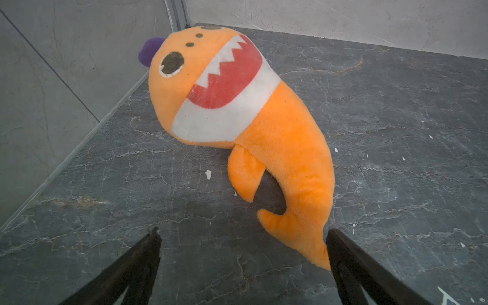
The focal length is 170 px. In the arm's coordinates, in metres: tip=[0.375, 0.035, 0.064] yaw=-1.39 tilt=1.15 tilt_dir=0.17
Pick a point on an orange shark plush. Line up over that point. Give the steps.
Orange shark plush: pixel (224, 103)
Where the gripper would land: (242, 256)
Offset right in the picture ≈ -0.015 m
Offset up in the picture ≈ 0.091 m
Picture right, in the arm's axes = (cos(yaw), sin(yaw)) = (cos(-1.39), sin(-1.39)) = (0.180, -0.984)
Picture up, in the arm's axes = (-sin(yaw), cos(yaw)) = (0.984, 0.180)
Move = offset right × picture right + offset up × picture up = -0.015 × (0.180, -0.984) + 0.091 × (0.984, 0.180) = (0.087, 0.031) m
Target = tip + move = (0.375, 0.035) + (0.087, 0.031) = (0.462, 0.066) m
Distance to move = √(0.087² + 0.031²) = 0.092 m
Lined up to begin with (within 0.02 m)? 0.092 ≥ 0.02, so no
